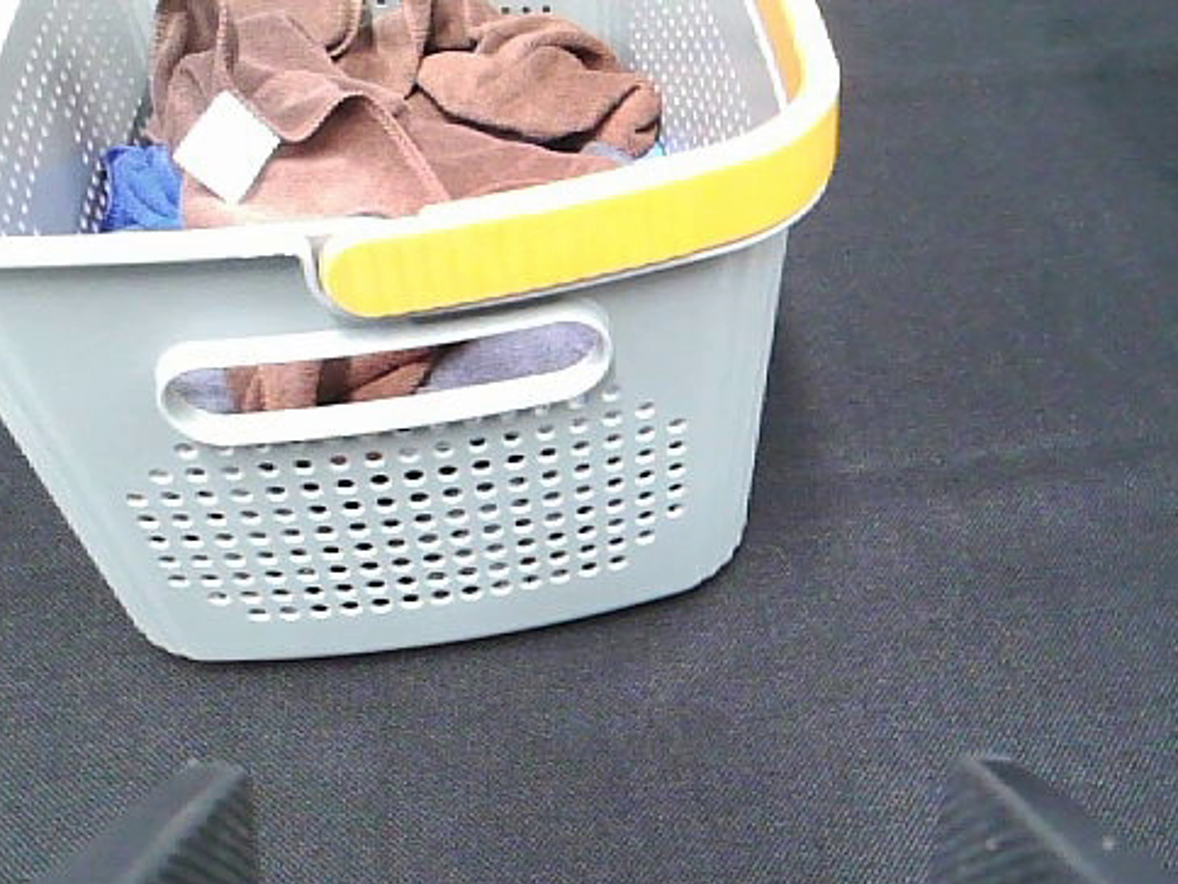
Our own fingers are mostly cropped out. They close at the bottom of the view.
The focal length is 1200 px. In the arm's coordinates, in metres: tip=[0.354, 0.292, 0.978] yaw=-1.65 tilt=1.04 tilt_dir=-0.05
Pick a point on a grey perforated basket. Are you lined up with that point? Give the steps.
Grey perforated basket: pixel (429, 522)
Spot straight below the gripper: below the picture
Error right in the picture ≈ -0.056 m
Error up in the picture ≈ 0.189 m
Picture right, in the arm's axes = (cos(yaw), sin(yaw)) = (cos(-1.65), sin(-1.65)) = (-0.079, -0.997)
Picture up, in the arm's axes = (-sin(yaw), cos(yaw)) = (0.997, -0.079)
Move = error right × picture right + error up × picture up = -0.056 × (-0.079, -0.997) + 0.189 × (0.997, -0.079) = (0.193, 0.041) m
Goal = tip + move = (0.354, 0.292) + (0.193, 0.041) = (0.547, 0.333) m
Length of the move = √(0.193² + 0.041²) = 0.197 m
Lined up (within 0.02 m)? 0.197 ≥ 0.02, so no
